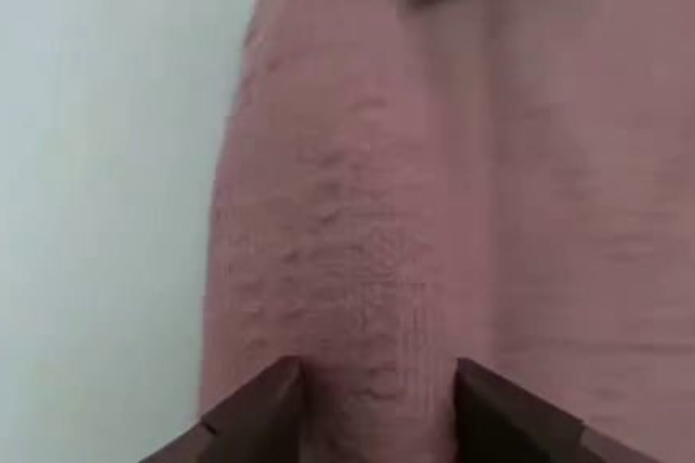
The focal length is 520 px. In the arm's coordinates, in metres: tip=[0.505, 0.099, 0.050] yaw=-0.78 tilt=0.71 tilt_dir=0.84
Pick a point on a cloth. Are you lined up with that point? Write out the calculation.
Cloth: at (523, 177)
Going straight down, the gripper lands at: (370, 380)
Gap right in the picture ≈ 0.051 m
Gap up in the picture ≈ 0.068 m
Picture right, in the arm's axes = (cos(yaw), sin(yaw)) = (cos(-0.78), sin(-0.78)) = (0.711, -0.703)
Picture up, in the arm's axes = (-sin(yaw), cos(yaw)) = (0.703, 0.711)
Move = gap right * picture right + gap up * picture up = 0.051 * (0.711, -0.703) + 0.068 * (0.703, 0.711) = (0.084, 0.012) m
New position = tip + move = (0.505, 0.099) + (0.084, 0.012) = (0.589, 0.111) m
Length of the move = sqrt(0.084^2 + 0.012^2) = 0.085 m
Lined up (within 0.02 m)? 0.085 >= 0.02, so no
